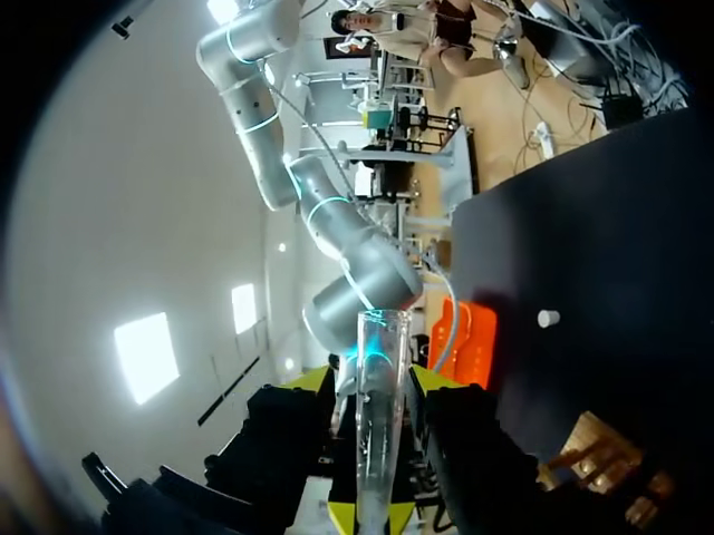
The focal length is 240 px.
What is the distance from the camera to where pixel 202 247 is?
6.617ft

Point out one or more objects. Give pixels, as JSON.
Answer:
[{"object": "tube", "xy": [378, 414]}]

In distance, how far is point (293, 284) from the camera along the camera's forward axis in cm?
507.5

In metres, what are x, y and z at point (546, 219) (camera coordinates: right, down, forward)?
(0.246, -0.084, 0.254)

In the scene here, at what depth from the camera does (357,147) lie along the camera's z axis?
16.014 ft

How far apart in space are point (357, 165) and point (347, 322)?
5236 mm

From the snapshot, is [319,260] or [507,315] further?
[319,260]

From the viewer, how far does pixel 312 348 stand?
5162mm

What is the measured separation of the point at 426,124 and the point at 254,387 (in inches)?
162.66

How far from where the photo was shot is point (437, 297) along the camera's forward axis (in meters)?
2.979

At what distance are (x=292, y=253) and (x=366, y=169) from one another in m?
2.449

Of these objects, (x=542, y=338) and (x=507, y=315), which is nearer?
(x=542, y=338)

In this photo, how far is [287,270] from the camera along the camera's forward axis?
460.6 cm

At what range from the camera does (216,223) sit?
226.3 cm

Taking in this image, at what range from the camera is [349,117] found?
469.8cm

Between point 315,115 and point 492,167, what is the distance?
4958 millimetres

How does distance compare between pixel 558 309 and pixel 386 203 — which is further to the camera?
pixel 386 203

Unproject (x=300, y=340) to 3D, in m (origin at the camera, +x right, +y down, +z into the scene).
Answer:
(-1.559, 1.404, 5.155)
